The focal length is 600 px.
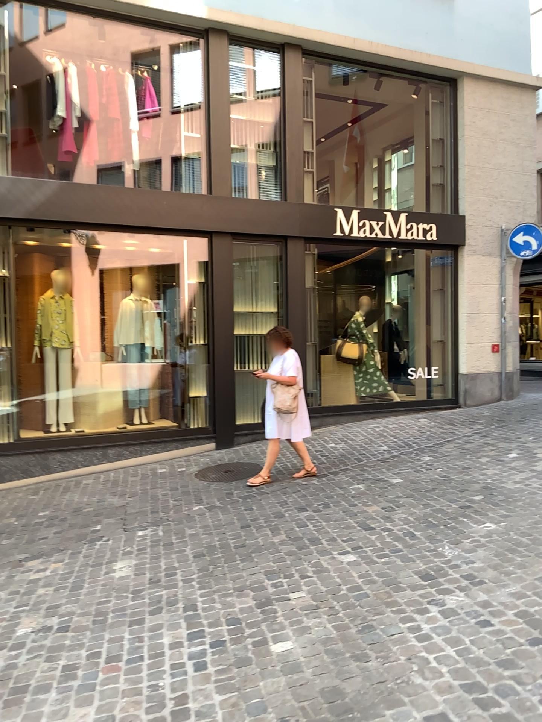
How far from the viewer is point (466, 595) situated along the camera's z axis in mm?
3105

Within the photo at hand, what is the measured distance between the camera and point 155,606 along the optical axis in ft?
11.3

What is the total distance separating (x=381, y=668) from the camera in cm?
255

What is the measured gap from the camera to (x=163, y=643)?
2.98m

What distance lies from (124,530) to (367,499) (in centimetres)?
201

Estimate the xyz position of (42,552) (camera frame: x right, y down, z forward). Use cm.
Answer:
(-175, 148, 459)

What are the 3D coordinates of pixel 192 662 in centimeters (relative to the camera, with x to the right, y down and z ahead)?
(-37, 140, 276)

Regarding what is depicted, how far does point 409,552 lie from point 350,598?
677 millimetres

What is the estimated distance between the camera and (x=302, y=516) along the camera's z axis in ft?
15.6

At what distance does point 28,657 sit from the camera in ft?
9.88

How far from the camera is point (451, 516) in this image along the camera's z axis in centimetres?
434

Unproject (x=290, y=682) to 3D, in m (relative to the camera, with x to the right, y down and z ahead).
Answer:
(0.08, 1.35, 2.52)

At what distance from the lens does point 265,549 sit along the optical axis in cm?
414

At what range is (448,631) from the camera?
2.77 m
